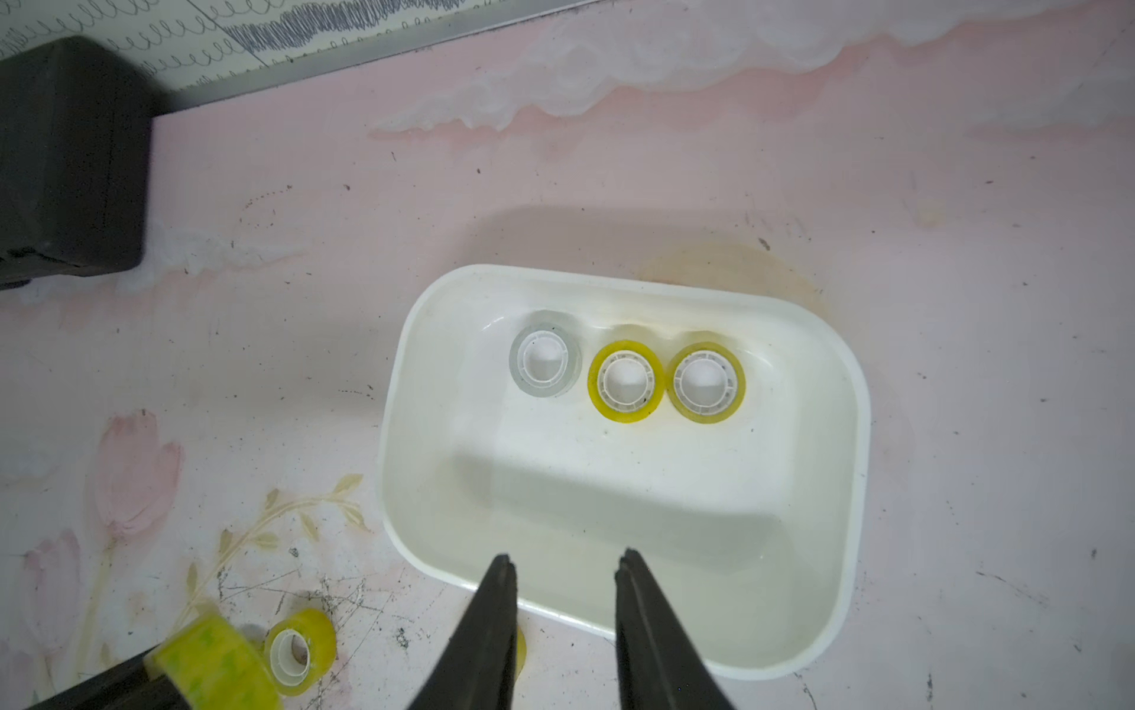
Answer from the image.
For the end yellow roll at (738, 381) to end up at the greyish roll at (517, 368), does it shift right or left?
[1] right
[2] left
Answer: 2
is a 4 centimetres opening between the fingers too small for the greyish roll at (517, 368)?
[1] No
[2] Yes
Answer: 2
